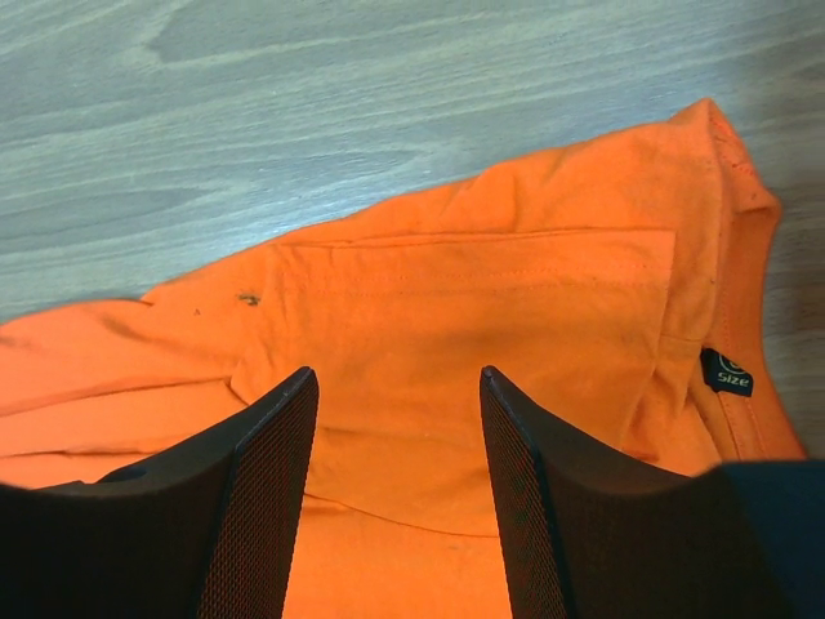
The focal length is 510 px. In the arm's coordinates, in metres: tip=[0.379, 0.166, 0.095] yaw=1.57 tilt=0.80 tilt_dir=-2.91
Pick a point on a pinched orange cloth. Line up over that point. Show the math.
Pinched orange cloth: at (583, 267)
Where the gripper would land: (440, 342)
Offset right in the picture ≈ 0.057 m
Offset up in the picture ≈ 0.031 m
Picture right, in the arm's axes = (cos(yaw), sin(yaw)) = (cos(1.57), sin(1.57)) = (0.001, 1.000)
Picture up, in the arm's axes = (-sin(yaw), cos(yaw)) = (-1.000, 0.001)
Move = offset right × picture right + offset up × picture up = 0.057 × (0.001, 1.000) + 0.031 × (-1.000, 0.001) = (-0.031, 0.057) m
New position = tip + move = (0.379, 0.166) + (-0.031, 0.057) = (0.348, 0.223) m
Length of the move = √((-0.031)² + 0.057²) = 0.065 m
Lined up before the move (within 0.02 m)? 0.065 ≥ 0.02, so no
